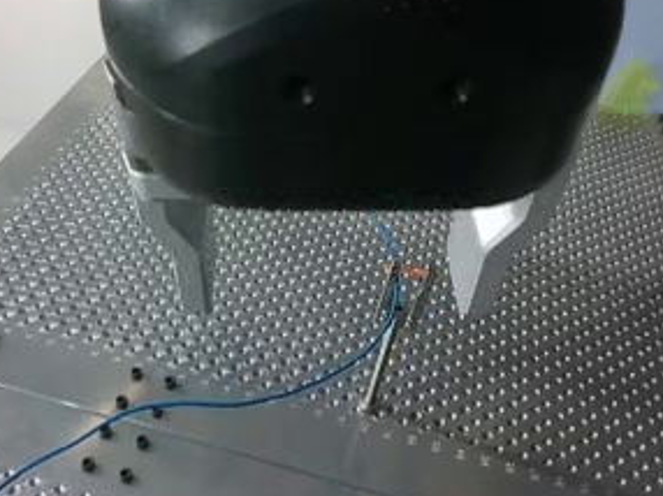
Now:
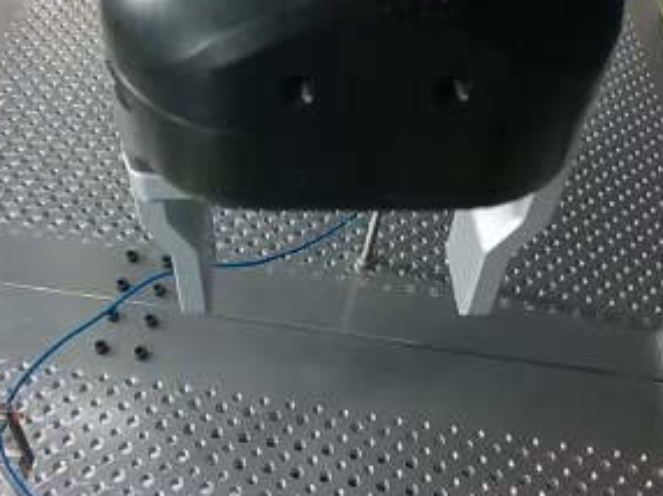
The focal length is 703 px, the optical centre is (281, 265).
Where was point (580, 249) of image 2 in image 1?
[595, 419]
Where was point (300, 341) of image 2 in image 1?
[290, 483]
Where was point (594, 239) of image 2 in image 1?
[611, 411]
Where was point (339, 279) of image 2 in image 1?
[340, 421]
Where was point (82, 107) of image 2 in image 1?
[117, 223]
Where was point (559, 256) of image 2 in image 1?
[573, 424]
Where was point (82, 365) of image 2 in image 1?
[66, 480]
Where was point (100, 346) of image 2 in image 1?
[88, 463]
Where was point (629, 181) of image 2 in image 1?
[653, 353]
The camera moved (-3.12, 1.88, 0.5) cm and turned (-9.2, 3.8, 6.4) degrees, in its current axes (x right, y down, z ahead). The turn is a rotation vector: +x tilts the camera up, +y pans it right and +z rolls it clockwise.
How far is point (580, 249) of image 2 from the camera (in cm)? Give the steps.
Match in image 1: (595, 419)
Lens distortion: small
Without the rotation = (595, 419) rotated by (9.2, -3.8, -6.4) degrees = (544, 270)
Shift in x = 544 − 580 = -36 px
Pixels from centre = 544 − 281 = 263 px
Depth = (focal length × move right − pixels from centre × move ahead) / shift = (703 × (-3.12) − 263 × 0.5) / (-36) = (-2193.36 − 131.5) / (-36) = -2324.86 / (-36) = 64.6 cm
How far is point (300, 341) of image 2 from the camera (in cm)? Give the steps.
Match in image 1: (290, 483)
Lens distortion: small
Without the rotation = (290, 483) rotated by (9.2, -3.8, -6.4) degrees = (261, 365)
Shift in x = 261 − 300 = -39 px
Pixels from centre = 261 − 281 = -20 px
Depth = (focal length × move right − pixels from centre × move ahead) / shift = (703 × (-3.12) − (-20) × 0.5) / (-39) = (-2193.36 − (-10)) / (-39) = -2183.36 / (-39) = 56.0 cm
